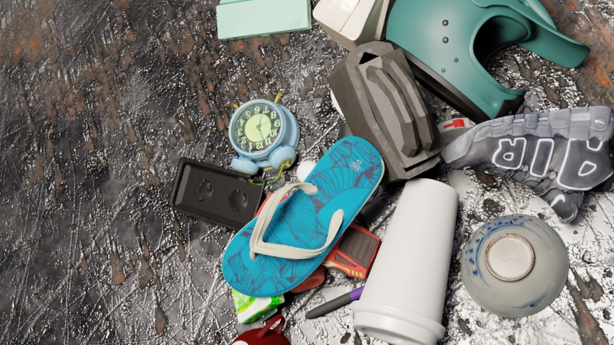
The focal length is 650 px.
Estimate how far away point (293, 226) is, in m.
0.883
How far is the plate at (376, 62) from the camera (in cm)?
109.3
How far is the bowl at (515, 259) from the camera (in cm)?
89.8
